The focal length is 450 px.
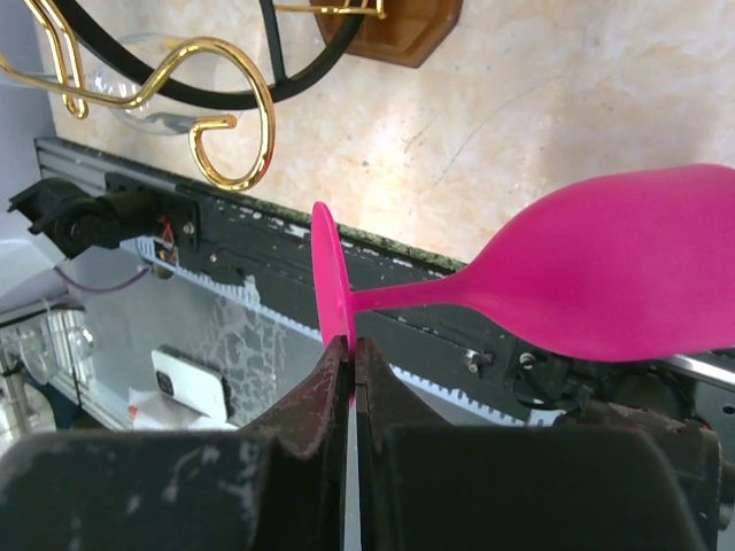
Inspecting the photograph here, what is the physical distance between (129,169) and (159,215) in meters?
0.085

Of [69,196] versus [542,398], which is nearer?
[542,398]

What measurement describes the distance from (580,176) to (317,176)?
0.797ft

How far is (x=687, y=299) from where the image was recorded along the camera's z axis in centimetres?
15.6

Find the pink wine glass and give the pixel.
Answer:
(620, 264)

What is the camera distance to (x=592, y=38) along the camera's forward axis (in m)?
0.294

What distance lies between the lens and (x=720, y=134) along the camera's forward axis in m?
0.274

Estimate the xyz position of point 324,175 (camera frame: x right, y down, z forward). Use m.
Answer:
(-0.043, -0.104, 0.447)

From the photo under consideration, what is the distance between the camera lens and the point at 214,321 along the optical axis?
0.622 meters

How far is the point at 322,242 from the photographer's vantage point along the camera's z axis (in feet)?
0.531

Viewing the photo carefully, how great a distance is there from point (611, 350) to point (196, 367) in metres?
0.611

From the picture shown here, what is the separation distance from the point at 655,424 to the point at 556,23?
0.260 metres

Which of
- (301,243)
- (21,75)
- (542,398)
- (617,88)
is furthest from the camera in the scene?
(301,243)

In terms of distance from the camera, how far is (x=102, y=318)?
808mm

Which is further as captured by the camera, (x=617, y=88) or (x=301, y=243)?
(x=301, y=243)

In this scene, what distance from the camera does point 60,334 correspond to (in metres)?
0.861

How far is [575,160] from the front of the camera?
32.2 centimetres

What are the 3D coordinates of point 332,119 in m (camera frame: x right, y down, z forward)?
(-0.033, -0.150, 0.422)
